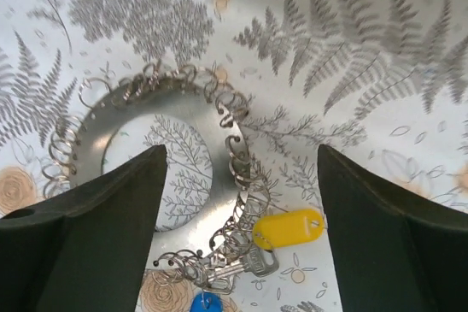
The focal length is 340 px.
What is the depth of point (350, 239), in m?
0.104
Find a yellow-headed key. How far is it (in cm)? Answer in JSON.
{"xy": [288, 228], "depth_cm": 22.3}
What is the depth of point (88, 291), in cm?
7.7
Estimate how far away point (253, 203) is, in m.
0.236
